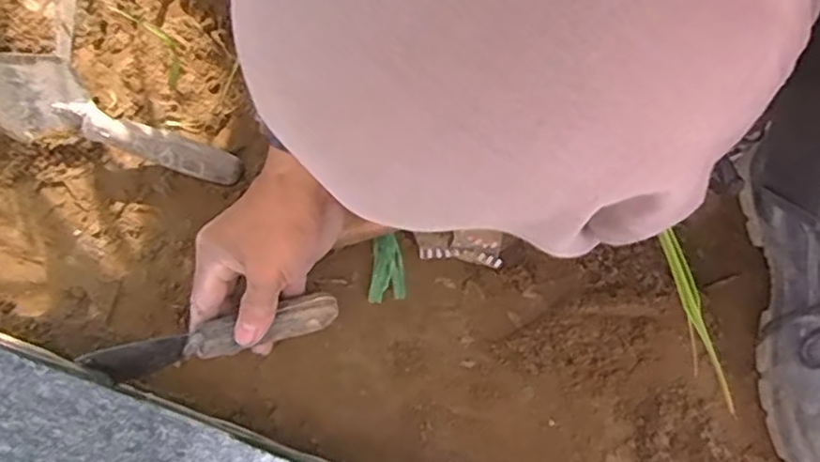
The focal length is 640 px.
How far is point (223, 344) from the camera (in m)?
0.43
